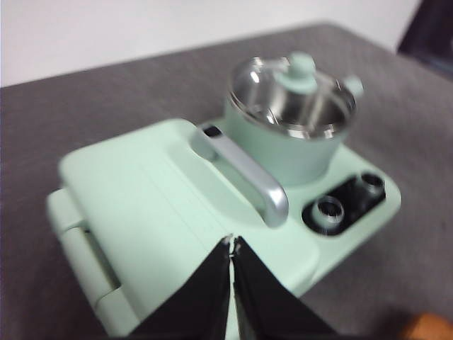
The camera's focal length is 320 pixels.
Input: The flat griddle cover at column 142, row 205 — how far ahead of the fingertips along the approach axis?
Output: 0.178 meters.
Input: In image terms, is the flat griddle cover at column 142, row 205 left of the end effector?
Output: Yes.
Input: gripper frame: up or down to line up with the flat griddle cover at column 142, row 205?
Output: Down.
